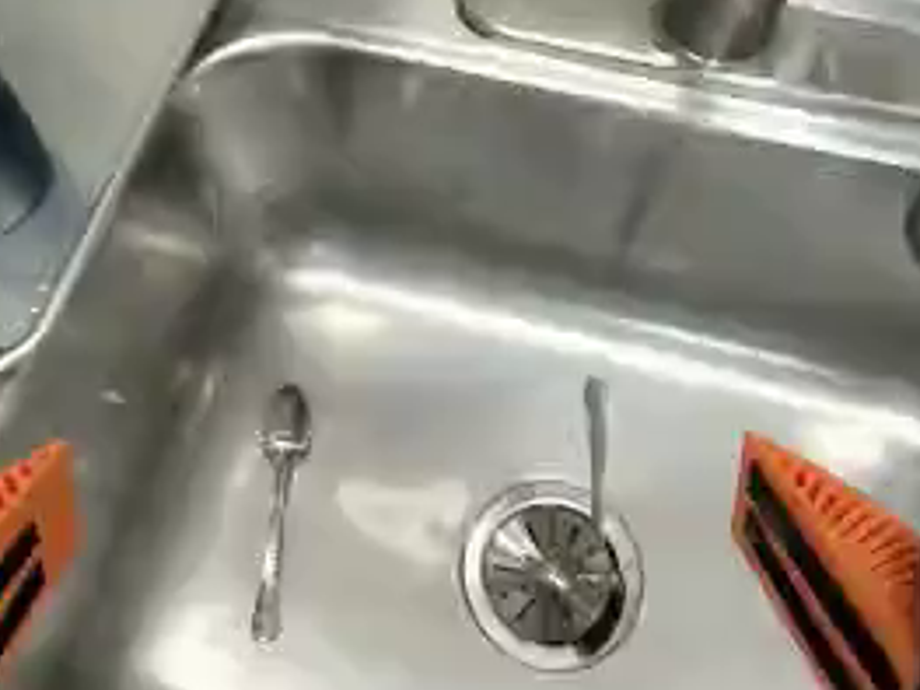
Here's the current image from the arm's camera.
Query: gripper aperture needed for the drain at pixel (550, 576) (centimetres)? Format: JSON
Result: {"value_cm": 11.3}
